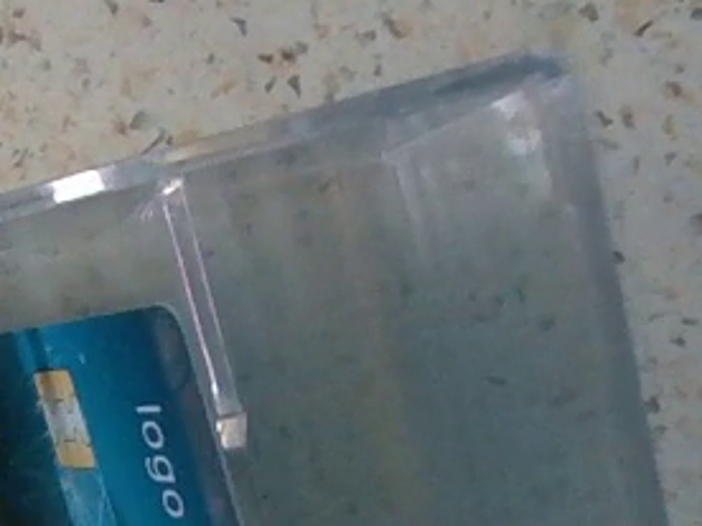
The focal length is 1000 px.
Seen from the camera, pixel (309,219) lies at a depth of 0.142 meters.
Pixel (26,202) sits 0.143 meters from the camera.
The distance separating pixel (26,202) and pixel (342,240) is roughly 0.045 meters.
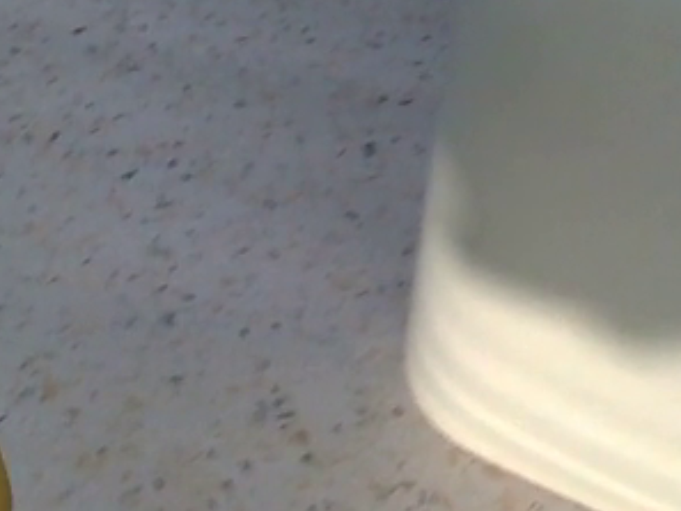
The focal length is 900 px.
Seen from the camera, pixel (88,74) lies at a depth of 0.248 meters.
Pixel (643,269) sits 0.119 meters from the camera.
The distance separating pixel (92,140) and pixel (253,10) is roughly 0.067 meters.
